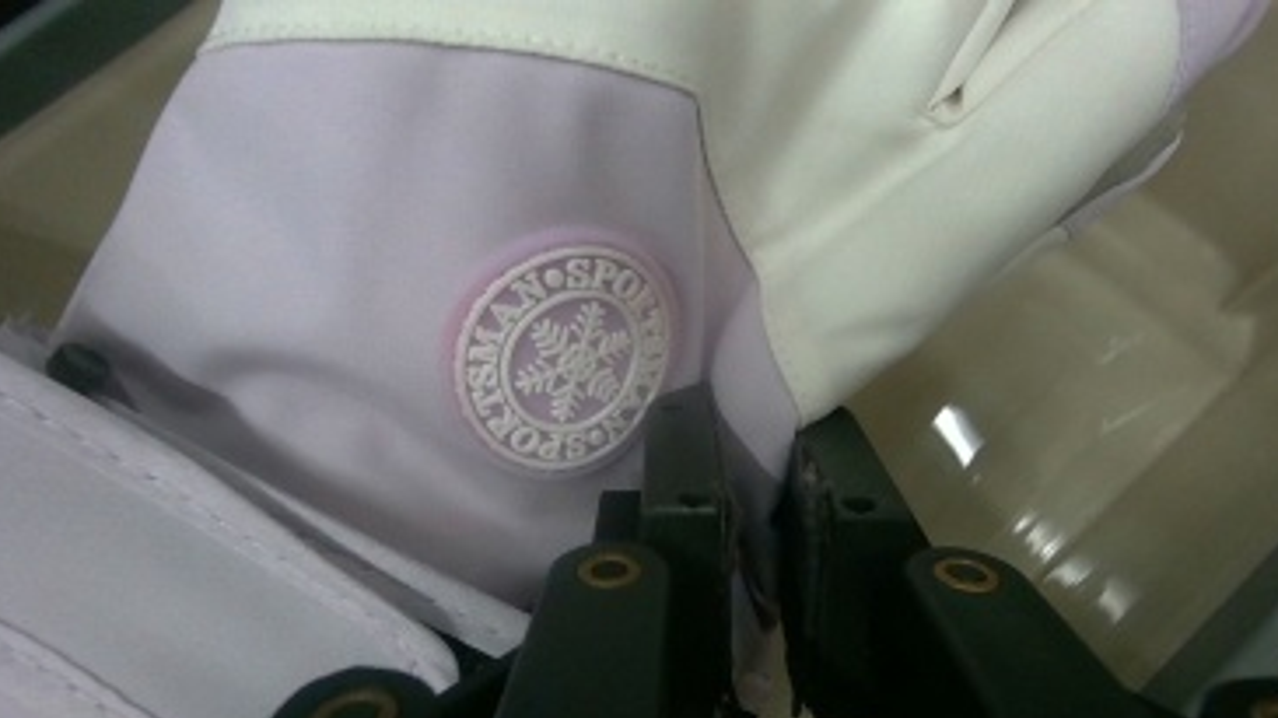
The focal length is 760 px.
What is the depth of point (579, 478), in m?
0.096
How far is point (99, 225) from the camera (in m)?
0.153
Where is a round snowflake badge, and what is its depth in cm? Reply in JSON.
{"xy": [568, 327], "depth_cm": 9.0}
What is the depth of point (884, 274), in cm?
9.0
